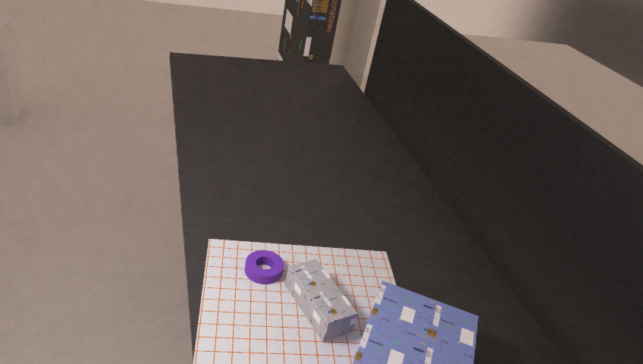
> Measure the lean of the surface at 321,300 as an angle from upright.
90 degrees
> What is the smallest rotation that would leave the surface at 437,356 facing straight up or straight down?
0 degrees
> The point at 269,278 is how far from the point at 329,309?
13.2 cm
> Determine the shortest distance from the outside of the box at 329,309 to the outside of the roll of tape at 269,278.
1.5 cm
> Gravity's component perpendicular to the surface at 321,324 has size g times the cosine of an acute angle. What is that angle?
90 degrees
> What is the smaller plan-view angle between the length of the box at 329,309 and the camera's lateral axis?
60 degrees
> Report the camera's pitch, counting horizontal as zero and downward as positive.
32 degrees
